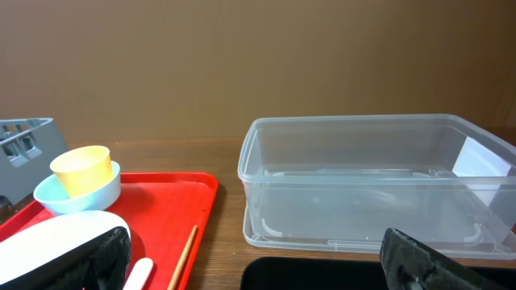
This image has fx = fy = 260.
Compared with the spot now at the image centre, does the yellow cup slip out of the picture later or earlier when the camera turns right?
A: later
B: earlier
B: earlier
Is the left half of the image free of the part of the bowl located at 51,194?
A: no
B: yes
A: no
